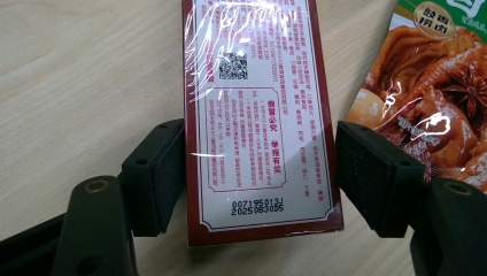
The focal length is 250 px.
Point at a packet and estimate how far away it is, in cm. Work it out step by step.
Location: (264, 193)
Edge pixels: (186, 123), (329, 116)
Apparent size = √((329 − 186)² + (123 − 116)²) = 143 px
Physical size ≈ 5.1 cm
Depth = focal length × physical size / apparent size = 250 × 5.1 / 143 = 8.9 cm
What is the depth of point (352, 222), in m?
0.118
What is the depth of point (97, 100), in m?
0.108
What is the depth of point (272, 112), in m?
0.088
